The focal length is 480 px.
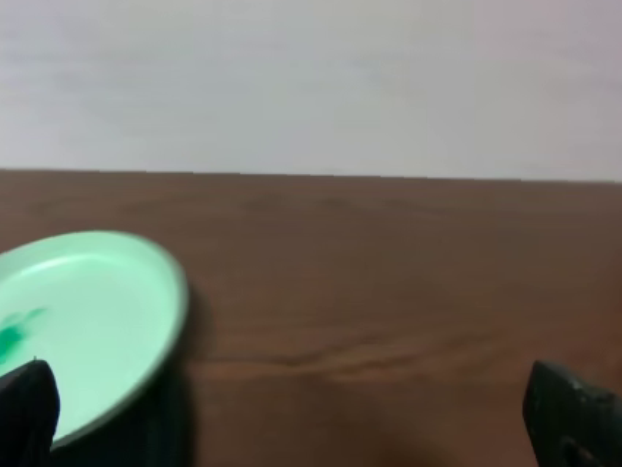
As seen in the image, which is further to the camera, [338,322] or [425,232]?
[425,232]

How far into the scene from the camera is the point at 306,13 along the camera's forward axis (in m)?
0.523

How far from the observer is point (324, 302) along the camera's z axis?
0.392m

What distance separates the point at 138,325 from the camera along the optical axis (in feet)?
1.030

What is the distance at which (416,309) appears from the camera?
1.280 feet

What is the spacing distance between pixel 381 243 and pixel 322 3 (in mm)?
272

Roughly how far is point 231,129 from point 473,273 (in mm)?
326

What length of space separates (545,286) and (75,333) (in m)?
0.386

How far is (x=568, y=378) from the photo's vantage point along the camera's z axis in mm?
86

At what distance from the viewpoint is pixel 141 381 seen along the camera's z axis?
0.842 ft

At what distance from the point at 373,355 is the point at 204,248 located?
19.7cm

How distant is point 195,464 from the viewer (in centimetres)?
25.9

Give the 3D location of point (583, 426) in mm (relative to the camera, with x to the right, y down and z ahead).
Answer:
(44, 32, 80)

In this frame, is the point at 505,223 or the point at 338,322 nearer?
the point at 338,322

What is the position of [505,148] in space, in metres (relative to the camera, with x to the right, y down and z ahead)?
(0.252, -0.110, 0.629)

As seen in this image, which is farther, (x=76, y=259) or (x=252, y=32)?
(x=252, y=32)

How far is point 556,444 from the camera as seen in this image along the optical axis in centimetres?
8.8

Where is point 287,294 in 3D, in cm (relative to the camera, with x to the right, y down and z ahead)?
(-2.0, 5.1, 39.6)

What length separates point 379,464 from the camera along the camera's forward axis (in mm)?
268

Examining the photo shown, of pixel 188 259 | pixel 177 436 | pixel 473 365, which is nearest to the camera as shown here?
pixel 177 436

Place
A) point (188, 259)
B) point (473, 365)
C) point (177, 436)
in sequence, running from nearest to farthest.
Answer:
point (177, 436)
point (473, 365)
point (188, 259)

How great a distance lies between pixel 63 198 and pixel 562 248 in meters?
0.539

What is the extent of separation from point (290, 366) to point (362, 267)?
14.0cm
